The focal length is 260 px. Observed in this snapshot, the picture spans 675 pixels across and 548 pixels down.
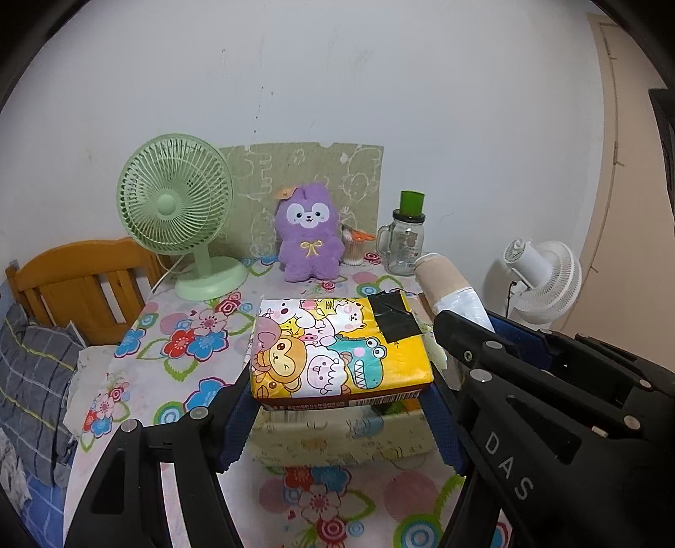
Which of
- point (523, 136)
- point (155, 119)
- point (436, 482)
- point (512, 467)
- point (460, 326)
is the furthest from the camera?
point (523, 136)

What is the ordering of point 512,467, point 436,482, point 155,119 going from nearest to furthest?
point 512,467 → point 436,482 → point 155,119

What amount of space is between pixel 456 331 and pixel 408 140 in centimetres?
59.8

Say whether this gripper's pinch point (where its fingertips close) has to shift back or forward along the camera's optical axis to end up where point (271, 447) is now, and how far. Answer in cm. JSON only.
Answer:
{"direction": "forward", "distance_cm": 4.6}

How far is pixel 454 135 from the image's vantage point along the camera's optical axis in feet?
1.79

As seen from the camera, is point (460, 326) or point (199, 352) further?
point (199, 352)

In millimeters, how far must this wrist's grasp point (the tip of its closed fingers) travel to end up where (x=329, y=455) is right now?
127

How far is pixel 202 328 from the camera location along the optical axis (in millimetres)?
396

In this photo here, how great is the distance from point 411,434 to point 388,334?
14.0 cm

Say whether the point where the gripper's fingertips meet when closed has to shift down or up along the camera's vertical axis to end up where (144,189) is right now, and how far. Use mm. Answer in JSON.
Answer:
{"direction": "up", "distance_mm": 198}

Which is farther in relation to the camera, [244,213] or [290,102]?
[244,213]

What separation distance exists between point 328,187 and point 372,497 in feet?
1.96

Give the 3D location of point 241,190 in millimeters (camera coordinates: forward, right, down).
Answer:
(542, -230, -243)

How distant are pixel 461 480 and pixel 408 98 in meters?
0.73

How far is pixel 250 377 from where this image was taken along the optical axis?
96mm

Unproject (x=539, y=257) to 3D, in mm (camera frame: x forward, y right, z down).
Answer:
(599, 591, -110)

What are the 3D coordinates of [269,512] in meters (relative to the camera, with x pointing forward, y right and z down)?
(0.177, -0.067, 0.209)

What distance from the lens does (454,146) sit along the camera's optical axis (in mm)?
562

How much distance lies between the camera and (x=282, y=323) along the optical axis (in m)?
0.11

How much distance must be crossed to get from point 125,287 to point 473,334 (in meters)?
0.81

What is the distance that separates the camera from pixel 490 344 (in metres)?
0.08

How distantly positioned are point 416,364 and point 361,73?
63.0cm

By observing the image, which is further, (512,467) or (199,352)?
(199,352)

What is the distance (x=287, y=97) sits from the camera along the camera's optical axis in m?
0.44

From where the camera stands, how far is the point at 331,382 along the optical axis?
0.10m

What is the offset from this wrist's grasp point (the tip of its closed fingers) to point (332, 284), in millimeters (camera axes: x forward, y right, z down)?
(402, -16, -54)

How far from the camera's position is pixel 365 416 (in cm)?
17.9
